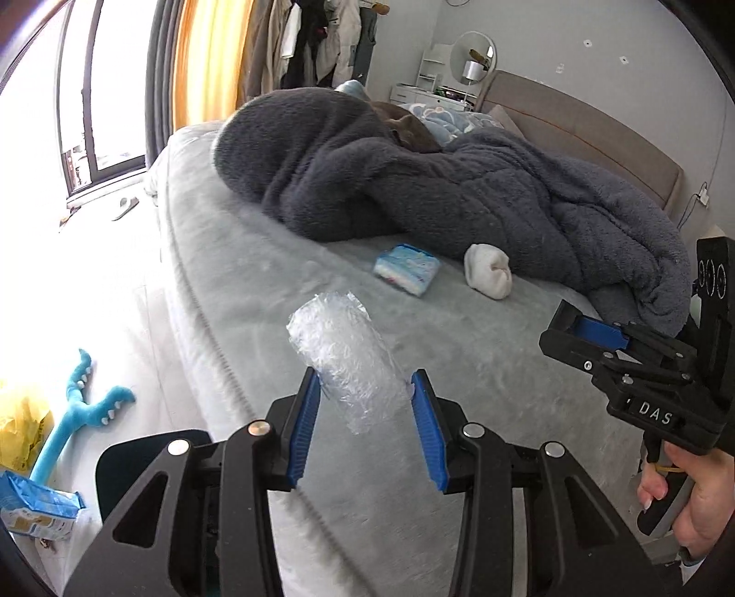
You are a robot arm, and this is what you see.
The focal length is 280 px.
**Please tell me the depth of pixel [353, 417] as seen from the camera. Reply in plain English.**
The distance between the lens and pixel [353, 417] is 108 mm.

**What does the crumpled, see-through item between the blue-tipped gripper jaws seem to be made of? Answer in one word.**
Plastic

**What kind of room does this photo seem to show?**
It seems to be a bedroom.

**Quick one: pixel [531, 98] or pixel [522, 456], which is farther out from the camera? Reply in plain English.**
Out of pixel [522, 456] and pixel [531, 98], the one further from the camera is pixel [531, 98].

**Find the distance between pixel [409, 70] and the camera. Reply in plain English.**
The distance between the camera and pixel [409, 70] comes out to 1864 mm.

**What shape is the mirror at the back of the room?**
Round

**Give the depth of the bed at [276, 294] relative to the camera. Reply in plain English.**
Along the camera's viewing axis, the bed at [276, 294] is 239 mm out.

